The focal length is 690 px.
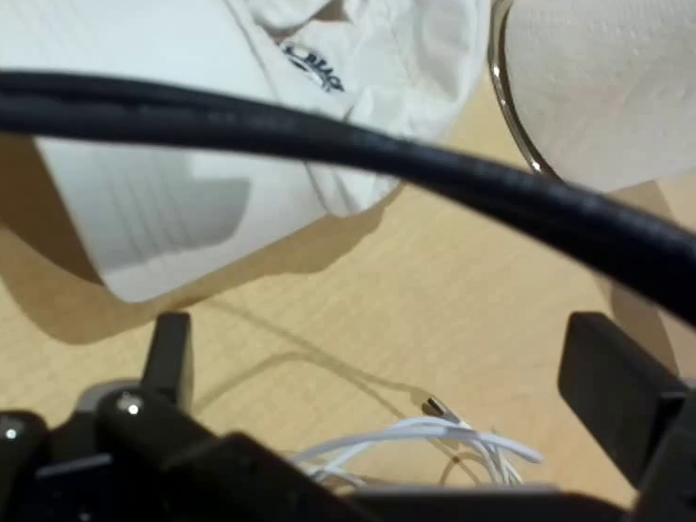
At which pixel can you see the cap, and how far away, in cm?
[202,42], 19.3 cm

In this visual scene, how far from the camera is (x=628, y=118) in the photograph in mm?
408

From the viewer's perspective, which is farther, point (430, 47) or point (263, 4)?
point (430, 47)

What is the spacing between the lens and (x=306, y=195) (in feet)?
0.757

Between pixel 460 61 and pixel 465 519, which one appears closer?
pixel 465 519

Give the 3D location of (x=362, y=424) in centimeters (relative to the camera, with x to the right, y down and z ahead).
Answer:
(0.5, 6.8, 28.7)

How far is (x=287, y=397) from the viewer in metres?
0.261

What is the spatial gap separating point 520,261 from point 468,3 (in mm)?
161

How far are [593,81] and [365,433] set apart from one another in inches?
9.72

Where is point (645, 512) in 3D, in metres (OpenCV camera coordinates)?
(0.034, 0.029, 0.084)

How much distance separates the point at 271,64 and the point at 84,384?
11.3 cm

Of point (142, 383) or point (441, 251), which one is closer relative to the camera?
point (142, 383)

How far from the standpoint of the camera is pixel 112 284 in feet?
0.611

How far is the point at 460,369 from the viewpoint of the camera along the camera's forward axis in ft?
1.135

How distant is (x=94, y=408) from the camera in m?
0.111

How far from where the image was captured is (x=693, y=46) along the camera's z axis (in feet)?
1.226

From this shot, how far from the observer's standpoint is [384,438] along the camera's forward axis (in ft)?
0.936

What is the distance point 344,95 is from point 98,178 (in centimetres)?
10.7
